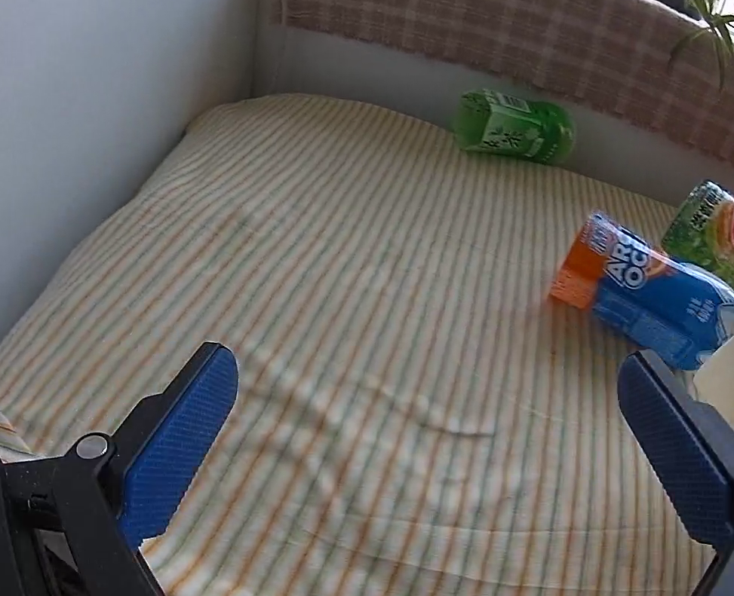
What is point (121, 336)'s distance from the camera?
0.22m

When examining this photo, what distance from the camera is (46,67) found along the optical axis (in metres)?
0.22

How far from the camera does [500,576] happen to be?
0.17 meters

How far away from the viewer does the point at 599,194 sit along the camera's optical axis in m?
0.40

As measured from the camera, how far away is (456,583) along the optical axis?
0.551 ft

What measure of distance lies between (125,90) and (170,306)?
196 millimetres

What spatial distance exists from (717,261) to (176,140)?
0.48 m

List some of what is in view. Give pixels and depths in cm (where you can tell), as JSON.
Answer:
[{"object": "window sill", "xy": [573, 22]}, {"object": "blue-and-orange drink bottle", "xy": [641, 289], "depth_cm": 23.9}, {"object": "green bottle", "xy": [517, 126], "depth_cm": 38.3}, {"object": "striped table", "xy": [347, 285], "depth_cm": 27.6}, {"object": "white wall", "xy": [45, 44], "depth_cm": 20.9}]

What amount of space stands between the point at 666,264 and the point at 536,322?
90 mm

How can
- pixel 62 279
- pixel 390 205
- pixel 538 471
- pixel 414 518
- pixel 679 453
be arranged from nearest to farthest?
pixel 679 453 → pixel 414 518 → pixel 538 471 → pixel 62 279 → pixel 390 205

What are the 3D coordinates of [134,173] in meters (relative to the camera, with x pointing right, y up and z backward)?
(-0.206, 0.099, -0.361)

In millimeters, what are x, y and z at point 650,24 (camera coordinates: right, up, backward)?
(275, 261, -333)

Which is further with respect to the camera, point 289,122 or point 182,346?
point 289,122

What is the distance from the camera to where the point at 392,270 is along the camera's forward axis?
0.29 metres

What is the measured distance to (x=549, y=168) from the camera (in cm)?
42.3

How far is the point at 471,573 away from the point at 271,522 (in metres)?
0.09

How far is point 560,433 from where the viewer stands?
8.81 inches

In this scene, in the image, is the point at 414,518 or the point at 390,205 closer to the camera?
the point at 414,518
